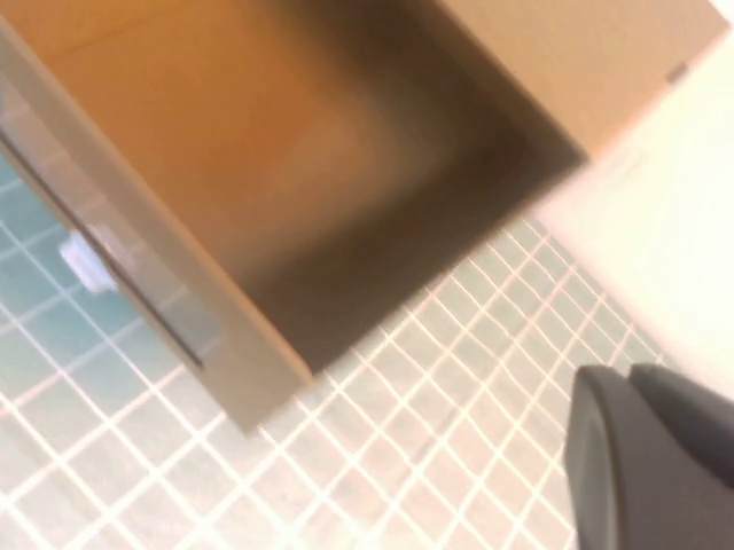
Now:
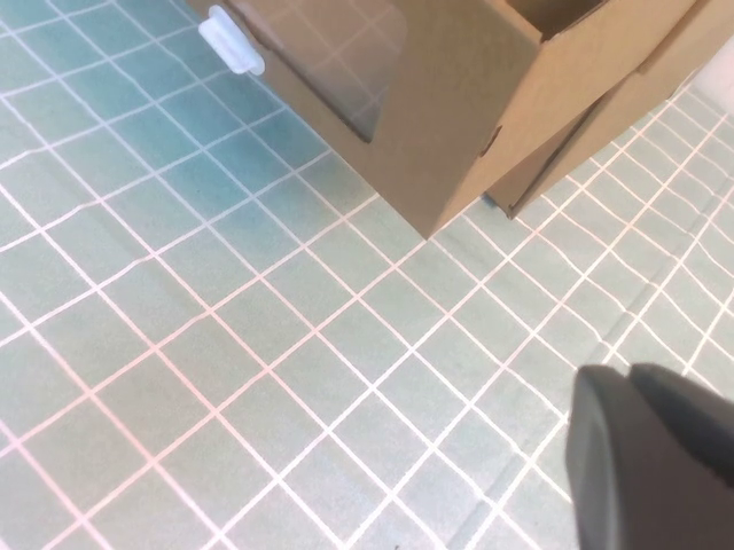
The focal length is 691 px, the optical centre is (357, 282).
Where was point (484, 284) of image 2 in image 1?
[314, 416]
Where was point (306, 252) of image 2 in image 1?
[154, 394]
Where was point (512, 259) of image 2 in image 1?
[342, 390]
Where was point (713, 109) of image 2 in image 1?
[535, 231]
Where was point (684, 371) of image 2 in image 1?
[475, 489]
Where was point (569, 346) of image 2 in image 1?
[381, 472]
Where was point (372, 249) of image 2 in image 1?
hidden
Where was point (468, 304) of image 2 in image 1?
[298, 436]
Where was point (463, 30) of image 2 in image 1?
[258, 352]
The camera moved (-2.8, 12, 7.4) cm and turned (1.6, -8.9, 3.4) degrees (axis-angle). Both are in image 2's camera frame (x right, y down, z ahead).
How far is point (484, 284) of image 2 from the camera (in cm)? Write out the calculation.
Match in image 1: (314, 416)
Lens distortion: small
Without the rotation = (314, 416) rotated by (-1.6, 8.9, -3.4) degrees = (430, 436)
Shift in y = 436 - 284 = 152 px
Pixels from centre = 436 - 282 = 154 px
Depth = (focal length * move down - pixels from centre * move ahead) / shift = (691 * 12 - 154 * 7.4) / 152 = (8292 - 1139.6) / 152 = 7152.4 / 152 = 47.1 cm
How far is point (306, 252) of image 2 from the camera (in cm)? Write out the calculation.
Match in image 1: (154, 394)
Lens distortion: small
Without the rotation = (154, 394) rotated by (-1.6, 8.9, -3.4) degrees = (273, 418)
Shift in y = 418 - 252 = 166 px
Pixels from centre = 418 - 282 = 136 px
Depth = (focal length * move down - pixels from centre * move ahead) / shift = (691 * 12 - 136 * 7.4) / 166 = (8292 - 1006.4) / 166 = 7285.6 / 166 = 43.9 cm
